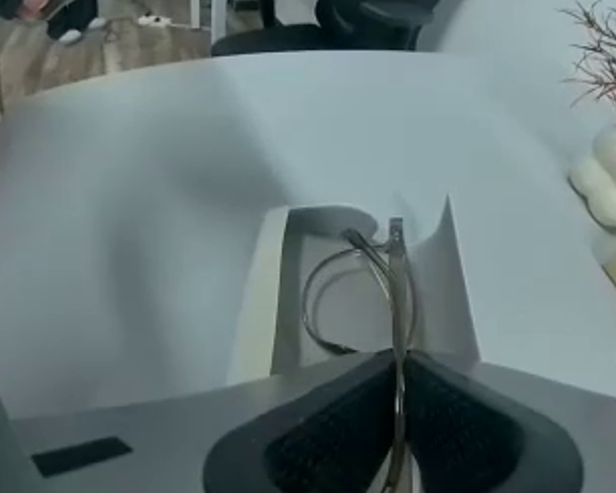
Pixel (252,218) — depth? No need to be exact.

0.18 metres from the camera.

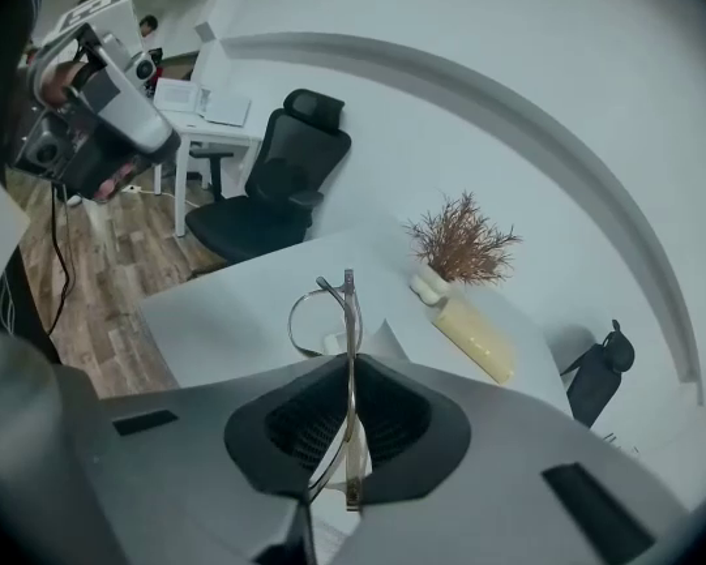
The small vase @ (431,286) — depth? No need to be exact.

0.47 metres from the camera.

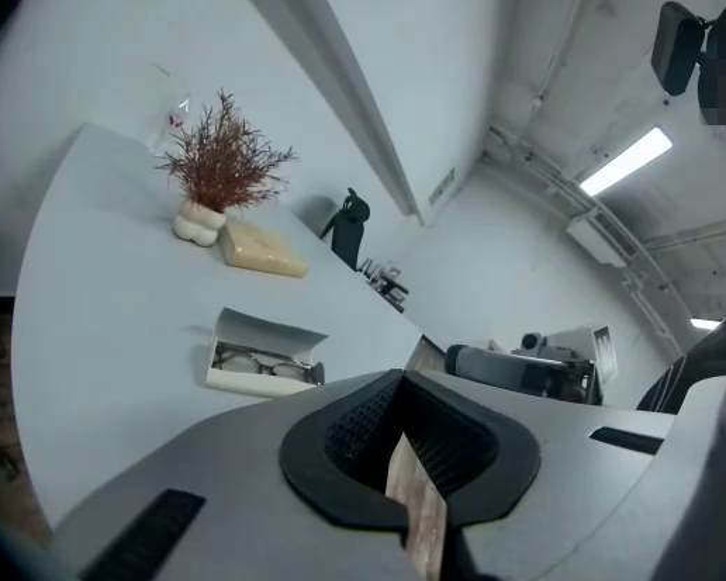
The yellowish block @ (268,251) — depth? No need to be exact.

0.49 metres from the camera.

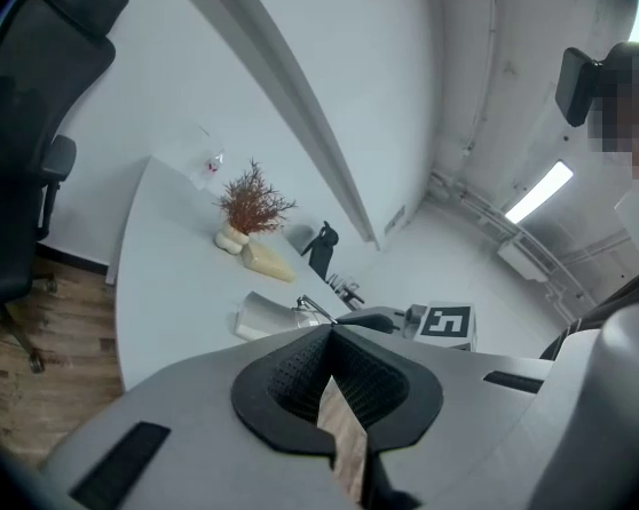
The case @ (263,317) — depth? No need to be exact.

0.37 metres from the camera.

